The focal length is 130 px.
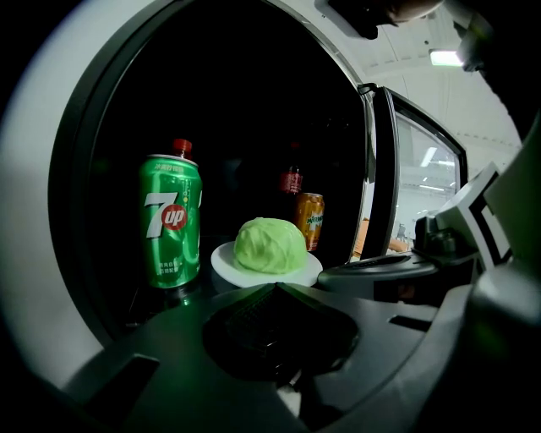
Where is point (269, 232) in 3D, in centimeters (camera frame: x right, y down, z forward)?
(-0.4, 1.8, 14.8)

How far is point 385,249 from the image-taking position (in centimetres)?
18.6

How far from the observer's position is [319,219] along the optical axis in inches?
9.72

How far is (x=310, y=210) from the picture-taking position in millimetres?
239

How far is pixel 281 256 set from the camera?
5.75 inches

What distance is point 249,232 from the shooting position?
0.148 meters

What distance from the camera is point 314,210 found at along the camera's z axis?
24.0 cm

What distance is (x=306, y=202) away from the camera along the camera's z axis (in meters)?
0.240

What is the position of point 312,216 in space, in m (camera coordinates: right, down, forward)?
(0.077, -0.002, 0.241)

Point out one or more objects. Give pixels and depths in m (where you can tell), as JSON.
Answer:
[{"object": "cabbage", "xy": [270, 245], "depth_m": 0.145}, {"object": "plate", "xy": [221, 260]}, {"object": "green can", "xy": [170, 220]}, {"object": "fridge", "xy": [244, 110]}]

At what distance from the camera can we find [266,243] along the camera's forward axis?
0.478 ft
